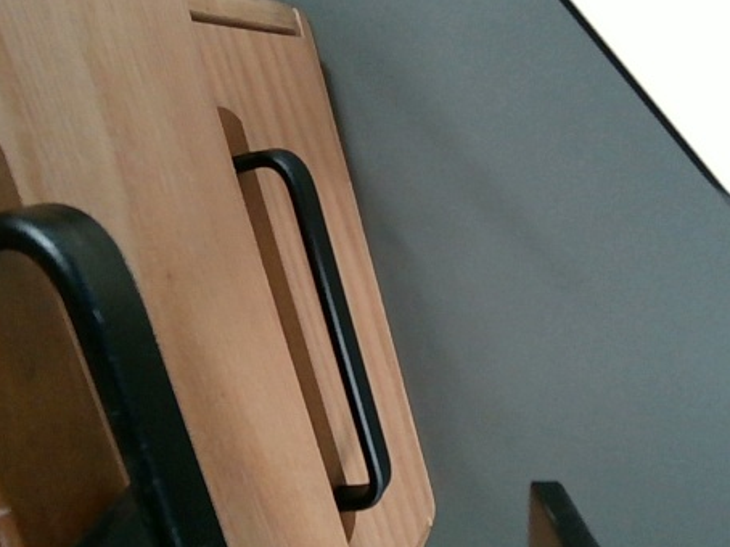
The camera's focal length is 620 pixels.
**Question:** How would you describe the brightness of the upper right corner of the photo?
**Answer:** Very bright, almost pure white

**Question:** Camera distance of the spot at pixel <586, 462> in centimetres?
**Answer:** 38.1cm

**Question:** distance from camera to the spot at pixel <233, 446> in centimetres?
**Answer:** 19.3cm

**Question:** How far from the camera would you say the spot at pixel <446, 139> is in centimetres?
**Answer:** 35.9cm

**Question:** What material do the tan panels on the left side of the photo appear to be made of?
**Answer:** The panels appear to be made of wood with a visible grain.

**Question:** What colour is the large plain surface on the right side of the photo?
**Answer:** Bluish grey

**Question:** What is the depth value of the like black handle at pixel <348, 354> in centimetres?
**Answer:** 26.5cm

